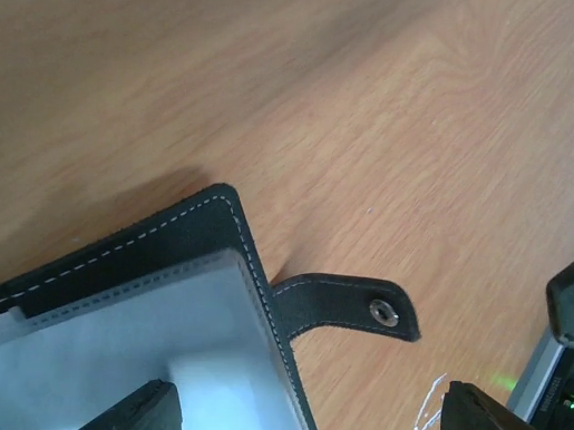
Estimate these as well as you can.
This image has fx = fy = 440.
What's the along-axis gap between the gripper tips and the small strap in m? Tell me briefly. Answer: Something like 0.052 m.
